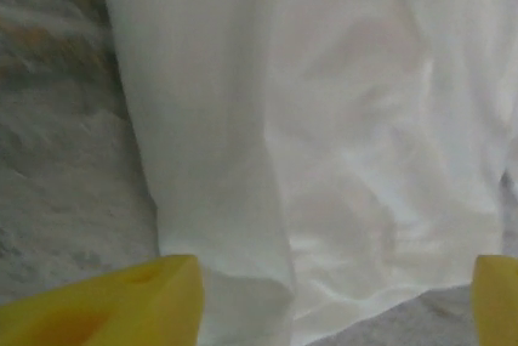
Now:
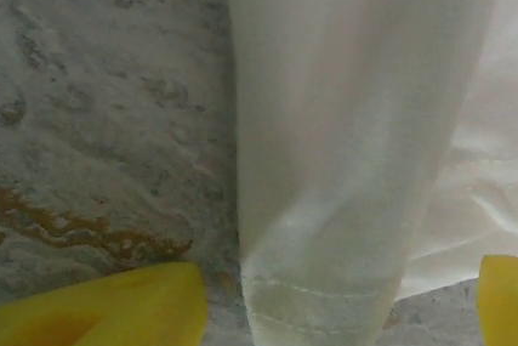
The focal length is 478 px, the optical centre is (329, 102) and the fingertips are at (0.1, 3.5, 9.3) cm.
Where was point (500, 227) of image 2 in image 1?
[331, 298]
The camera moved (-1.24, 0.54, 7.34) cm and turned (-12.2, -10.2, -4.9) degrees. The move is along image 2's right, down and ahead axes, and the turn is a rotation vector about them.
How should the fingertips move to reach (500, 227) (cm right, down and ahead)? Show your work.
In image 1: (331, 298)
Lens distortion: small
Corrected for the turn = (331, 298) rotated by (12.2, 10.2, 4.9) degrees = (403, 192)
Parallax in x = 403 - 500 = -97 px
Pixels from centre = 403 - 329 = 74 px
Depth = (focal length · move right - pixels from centre · move ahead) / parallax = (478 · (-1.24) - 74 · 7.34) / (-97) = (-592.72 - 543.16) / (-97) = -1135.88 / (-97) = 11.7 cm
Right of the camera = (x - centre x) · depth / focal length = (500 - 329) · 11.7 / 478 = 4.2 cm
Down from the camera = (y - centre y) · depth / focal length = (227 - 102) · 11.7 / 478 = 3.1 cm
Offset = (right, down, depth) - fingertips = (4.2, 3.1, 11.7) - (0.1, 3.5, 9.3) = (4.1, -0.4, 2.4) cm
If I closed now, would that point be between the fingertips? no
